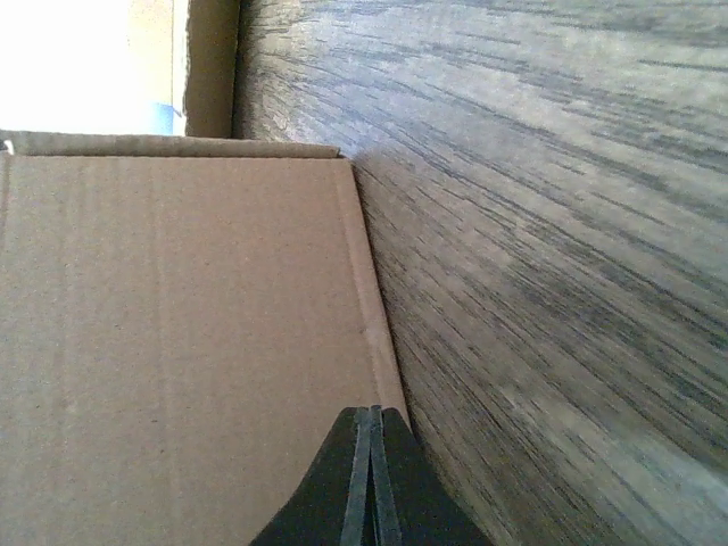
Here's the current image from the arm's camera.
The z-distance from the camera to the surface at x=470, y=454 is 10 cm.
From the viewpoint of this photo, the surface at x=507, y=108 is 8 cm away.
From the lens, the surface at x=637, y=273 is about 6 cm away.
The surface at x=637, y=460 is at a depth of 6 cm.
The camera is separated from the surface at x=284, y=478 by 9 cm.
From where the picture was taken, the surface at x=355, y=69 is about 14 cm away.
The surface at x=411, y=253 is at a depth of 11 cm.
